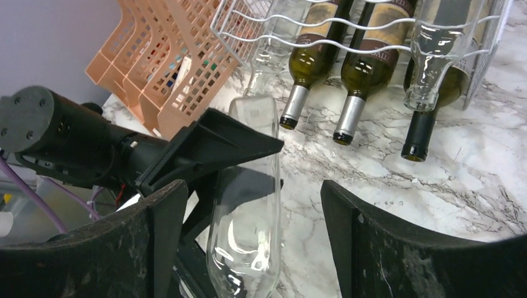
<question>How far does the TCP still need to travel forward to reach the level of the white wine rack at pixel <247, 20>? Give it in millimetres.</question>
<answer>Something like 417 millimetres.</answer>
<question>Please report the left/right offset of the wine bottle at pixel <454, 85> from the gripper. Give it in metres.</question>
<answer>From here, 0.244 metres to the right.</answer>
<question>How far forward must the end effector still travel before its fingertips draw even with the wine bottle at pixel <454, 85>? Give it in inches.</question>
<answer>7.7 inches ahead.</answer>
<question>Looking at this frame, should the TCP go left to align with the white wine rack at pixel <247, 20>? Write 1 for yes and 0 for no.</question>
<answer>1</answer>
